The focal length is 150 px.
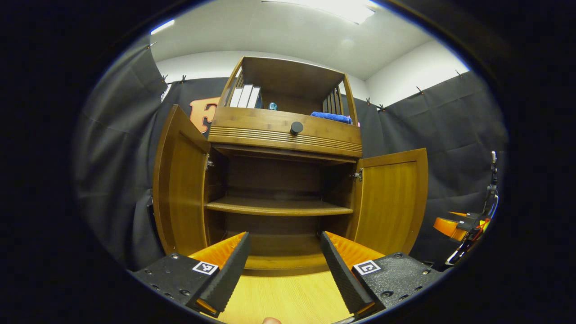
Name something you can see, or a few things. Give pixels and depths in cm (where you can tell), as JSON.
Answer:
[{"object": "round black knob", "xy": [296, 128], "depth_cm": 42.0}, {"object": "pale wooden floor", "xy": [288, 297]}, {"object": "visible grain", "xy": [279, 180], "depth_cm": 77.9}, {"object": "rumpled blue cloth", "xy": [331, 117], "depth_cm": 52.7}]

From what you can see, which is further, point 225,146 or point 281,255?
point 281,255

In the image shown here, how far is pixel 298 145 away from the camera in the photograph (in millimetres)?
448

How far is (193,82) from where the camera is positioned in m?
0.80

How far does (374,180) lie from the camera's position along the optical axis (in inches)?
15.92

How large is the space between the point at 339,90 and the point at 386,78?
5.491 feet

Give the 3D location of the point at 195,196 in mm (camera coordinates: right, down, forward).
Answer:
(-223, 88, 289)

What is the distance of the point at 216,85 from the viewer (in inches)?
32.60

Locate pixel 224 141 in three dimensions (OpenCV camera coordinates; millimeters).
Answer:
(-190, -77, 405)

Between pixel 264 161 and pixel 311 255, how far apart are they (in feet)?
1.95

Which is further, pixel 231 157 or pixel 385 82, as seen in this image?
pixel 385 82

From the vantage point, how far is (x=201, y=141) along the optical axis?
1.012 feet

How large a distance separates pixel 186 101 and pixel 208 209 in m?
0.91

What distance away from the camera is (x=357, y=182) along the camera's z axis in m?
0.48

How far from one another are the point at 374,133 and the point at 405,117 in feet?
1.12

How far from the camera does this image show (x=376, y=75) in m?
1.58

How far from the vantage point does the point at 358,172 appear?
1.581 ft

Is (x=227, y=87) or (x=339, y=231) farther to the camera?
(x=339, y=231)
